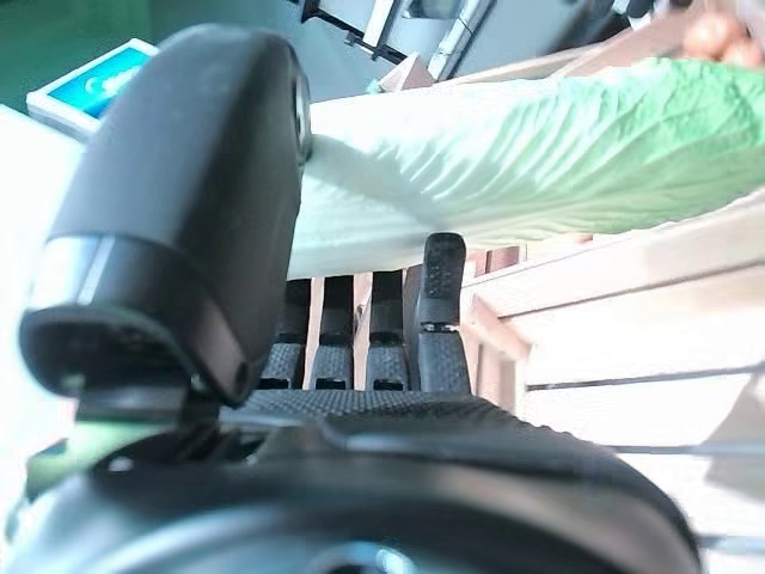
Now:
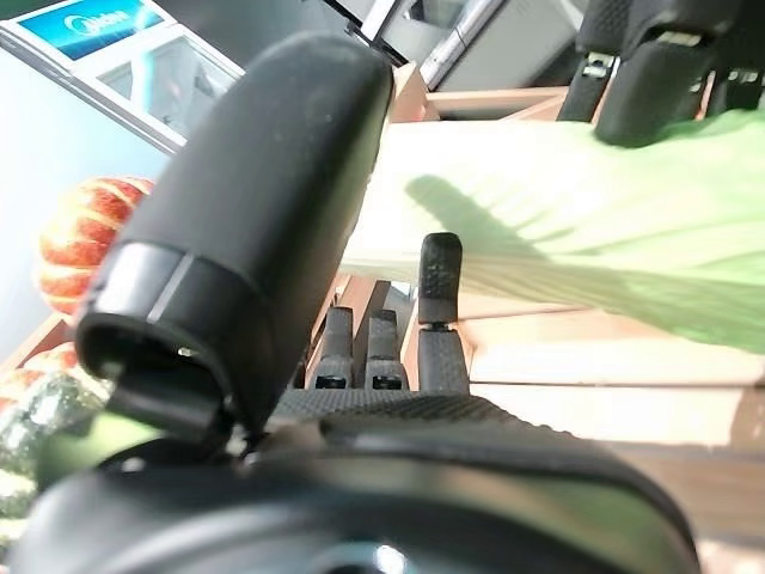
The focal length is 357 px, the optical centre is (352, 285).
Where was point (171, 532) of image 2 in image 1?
on the gripper
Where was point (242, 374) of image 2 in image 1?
on the gripper
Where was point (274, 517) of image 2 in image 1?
on the gripper
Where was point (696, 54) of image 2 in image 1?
out of view
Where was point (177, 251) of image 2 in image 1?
moved
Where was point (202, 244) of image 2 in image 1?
moved
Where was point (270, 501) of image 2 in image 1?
on the gripper
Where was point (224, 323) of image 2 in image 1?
on the gripper
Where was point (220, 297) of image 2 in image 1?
on the gripper
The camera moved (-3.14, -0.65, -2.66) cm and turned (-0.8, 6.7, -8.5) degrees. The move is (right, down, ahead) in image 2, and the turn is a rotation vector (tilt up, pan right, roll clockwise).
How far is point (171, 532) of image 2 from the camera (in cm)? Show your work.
In image 1: it moves with the camera, so can't triangulate
Depth ~ 4.5 cm
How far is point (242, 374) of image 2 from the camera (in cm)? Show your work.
In image 1: it moves with the camera, so can't triangulate
Depth ~ 5.3 cm
